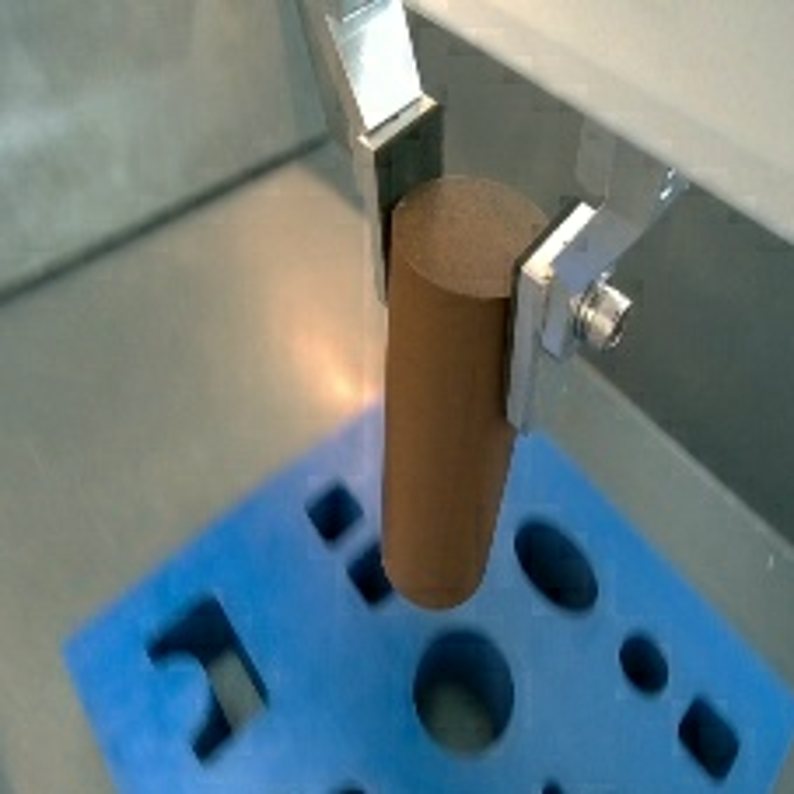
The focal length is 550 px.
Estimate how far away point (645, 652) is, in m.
0.257
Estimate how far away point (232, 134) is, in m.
0.484
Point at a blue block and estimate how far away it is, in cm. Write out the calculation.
Position in the image: (620, 718)
Endpoints: (68, 652), (750, 652)
Apparent span = 750 − 68 = 682 px
Real span ≈ 30.2 cm
Distance from the camera = focal length × real span / apparent span = 550 × 30.2 / 682 = 24.4 cm
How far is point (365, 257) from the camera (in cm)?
45.3
